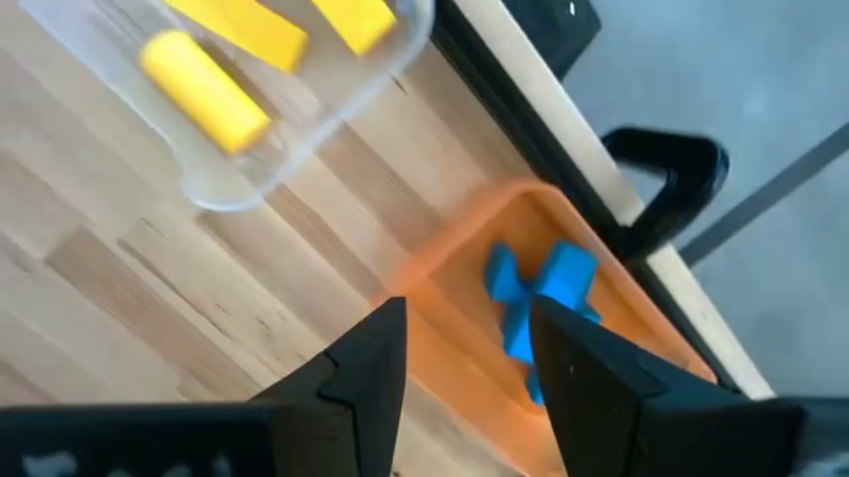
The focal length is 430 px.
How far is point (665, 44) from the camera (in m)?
1.058
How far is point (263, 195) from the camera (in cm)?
27.2
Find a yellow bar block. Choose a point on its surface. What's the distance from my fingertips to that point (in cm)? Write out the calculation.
Where the fingertips would meet: at (473, 312), depth: about 10.9 cm
Yellow bar block: at (178, 65), depth: about 21.7 cm
Forward = object depth - fingertip depth = 21.7 - 10.9 = 10.8 cm
Right of the fingertips: about -14.0 cm
Down from the fingertips: about -10.7 cm
Straight-line distance = sqrt(forward^2 + right^2 + down^2) = sqrt(10.8^2 + (-14.0)^2 + (-10.7)^2) = 20.7 cm
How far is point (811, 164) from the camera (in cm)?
117.2
